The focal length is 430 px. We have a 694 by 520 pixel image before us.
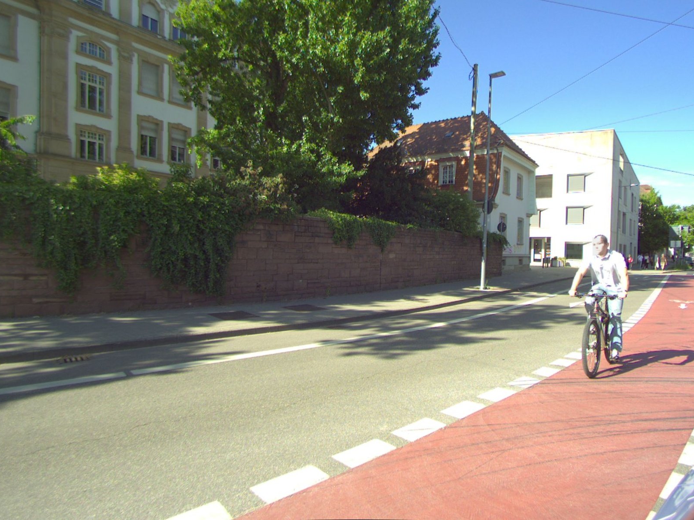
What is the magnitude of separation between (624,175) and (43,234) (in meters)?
54.0

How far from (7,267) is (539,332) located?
10581 millimetres

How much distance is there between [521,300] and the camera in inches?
565

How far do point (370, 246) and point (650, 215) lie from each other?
241 feet

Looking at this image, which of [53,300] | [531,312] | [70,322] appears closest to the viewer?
[70,322]

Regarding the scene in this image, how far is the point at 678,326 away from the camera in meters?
9.20

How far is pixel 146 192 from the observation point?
9753 millimetres

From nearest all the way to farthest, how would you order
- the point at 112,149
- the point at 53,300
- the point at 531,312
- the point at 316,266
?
the point at 53,300 → the point at 531,312 → the point at 316,266 → the point at 112,149

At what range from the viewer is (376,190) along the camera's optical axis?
61.7 ft

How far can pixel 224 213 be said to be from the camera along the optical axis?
10761 millimetres

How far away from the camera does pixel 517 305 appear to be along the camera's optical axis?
1296cm

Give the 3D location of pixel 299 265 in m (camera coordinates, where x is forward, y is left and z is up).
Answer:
(12.69, 1.40, -0.17)

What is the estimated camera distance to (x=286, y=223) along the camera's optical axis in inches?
483

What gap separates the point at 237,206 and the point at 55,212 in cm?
384

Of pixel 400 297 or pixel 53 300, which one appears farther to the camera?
pixel 400 297

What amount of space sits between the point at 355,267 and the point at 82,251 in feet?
25.9

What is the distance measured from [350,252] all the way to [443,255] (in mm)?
6749

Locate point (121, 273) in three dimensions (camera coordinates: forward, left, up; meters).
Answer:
(9.55, 4.91, -0.27)

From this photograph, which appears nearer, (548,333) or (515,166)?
(548,333)

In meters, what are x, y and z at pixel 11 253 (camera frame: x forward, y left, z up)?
(8.61, 6.54, 0.12)

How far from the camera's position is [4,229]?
8.38 m

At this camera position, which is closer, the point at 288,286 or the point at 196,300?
the point at 196,300

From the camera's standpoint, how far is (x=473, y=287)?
688 inches
